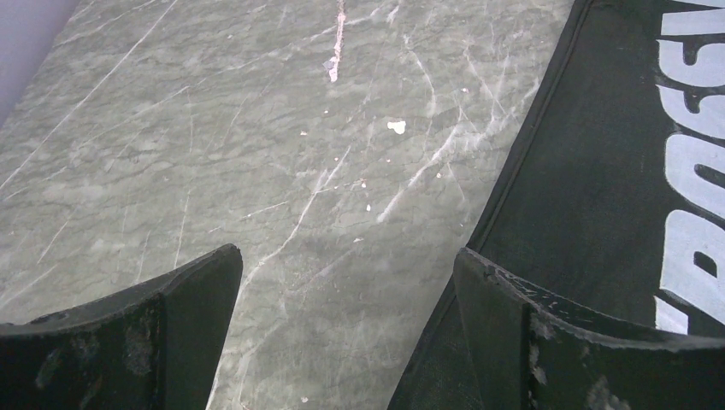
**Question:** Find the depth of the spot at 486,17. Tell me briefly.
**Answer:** Roughly 279 millimeters.

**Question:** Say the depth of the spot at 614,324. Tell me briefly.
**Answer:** 72 millimeters, roughly.

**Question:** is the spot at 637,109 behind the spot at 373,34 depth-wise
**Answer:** No

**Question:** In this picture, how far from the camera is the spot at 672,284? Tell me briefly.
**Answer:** Roughly 146 millimeters from the viewpoint.

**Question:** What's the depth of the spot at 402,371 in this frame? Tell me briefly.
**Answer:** Maybe 172 millimeters.

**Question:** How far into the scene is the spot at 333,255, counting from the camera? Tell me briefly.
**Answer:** Roughly 205 millimeters from the viewpoint.

